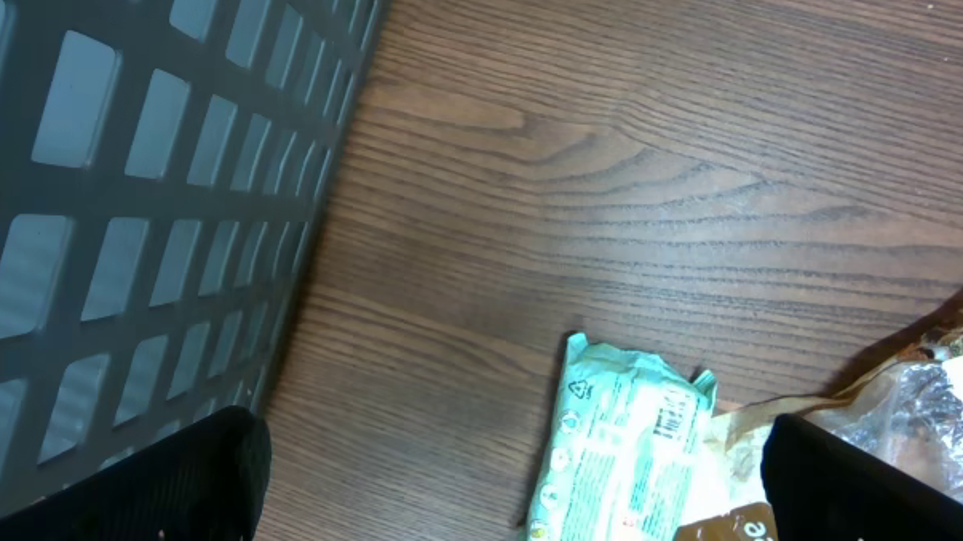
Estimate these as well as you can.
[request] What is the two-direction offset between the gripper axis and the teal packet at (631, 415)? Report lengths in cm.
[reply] 6 cm right; 11 cm down
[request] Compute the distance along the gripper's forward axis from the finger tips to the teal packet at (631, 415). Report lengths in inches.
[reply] 5 in
